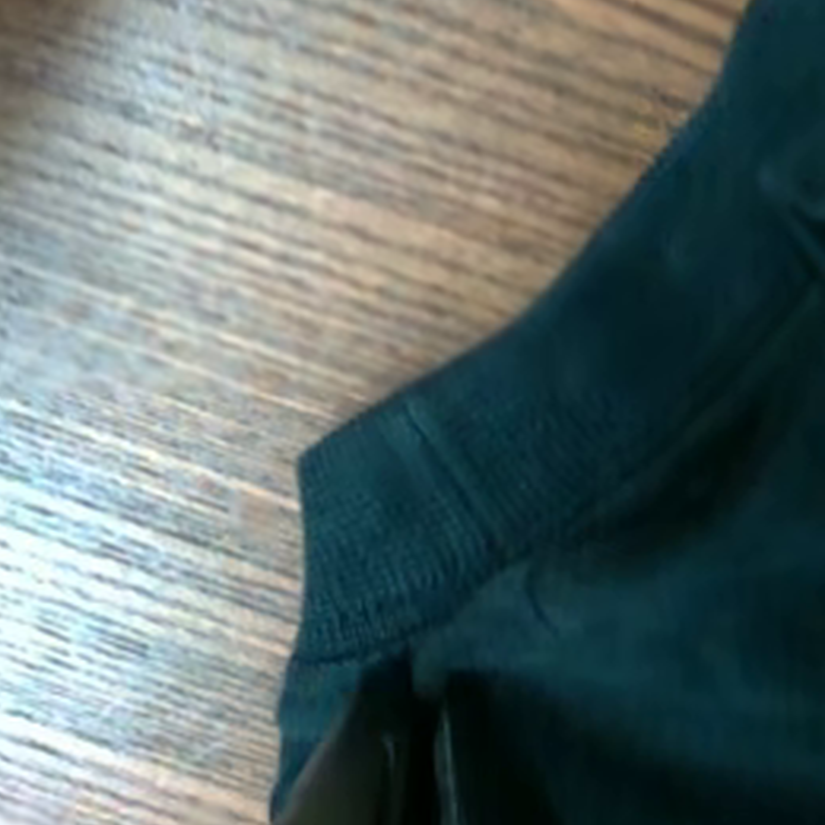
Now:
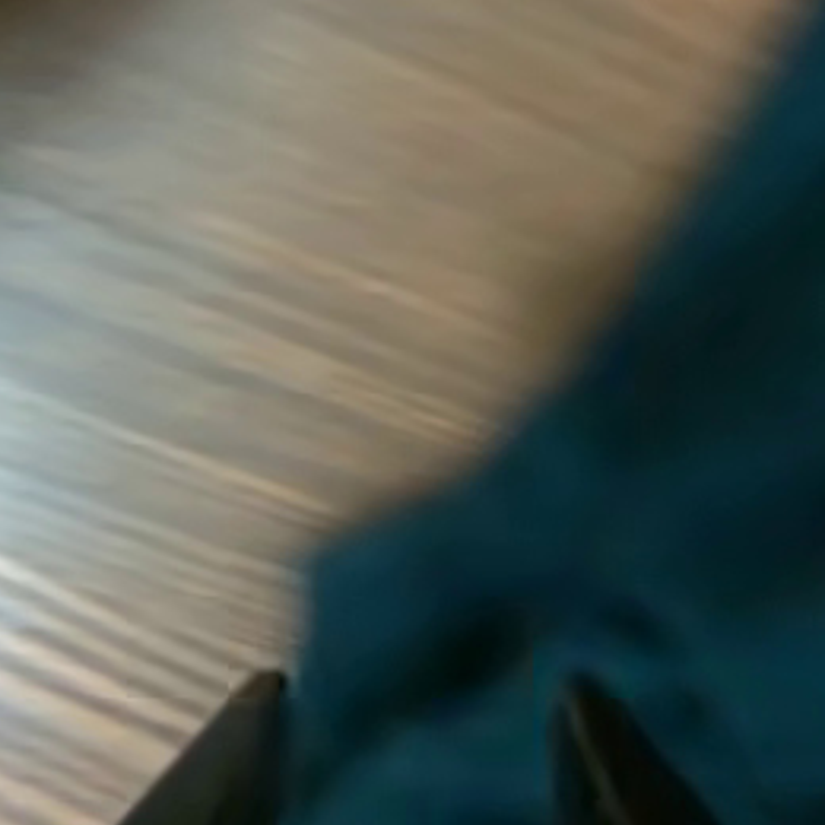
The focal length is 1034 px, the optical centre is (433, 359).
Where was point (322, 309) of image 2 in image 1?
[270, 550]
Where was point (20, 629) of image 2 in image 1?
out of view
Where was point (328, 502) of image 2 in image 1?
hidden
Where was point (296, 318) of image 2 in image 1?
[236, 564]
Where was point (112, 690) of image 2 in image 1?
out of view
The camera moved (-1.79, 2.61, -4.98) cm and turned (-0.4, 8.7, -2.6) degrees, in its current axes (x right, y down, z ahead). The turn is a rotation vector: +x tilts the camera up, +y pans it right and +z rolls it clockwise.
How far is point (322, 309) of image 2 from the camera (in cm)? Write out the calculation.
Same point in image 1: (270, 550)
Lens distortion: small
Without the rotation = (270, 550) rotated by (0.4, -8.7, 2.6) degrees = (95, 538)
Disparity in y = 538 − 309 = 229 px
Pixels from centre = 538 − 359 = 179 px
Depth = (focal length × move down − pixels from centre × move ahead) ÷ disparity = (1034 × 2.61 − 179 × (-4.98)) ÷ 229 = (2698.74 − (-891.42)) ÷ 229 = 3590.16 ÷ 229 = 15.7 cm
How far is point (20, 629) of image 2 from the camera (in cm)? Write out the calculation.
Same point in image 1: out of view, so can't triangulate
Depth ≈ 16.4 cm
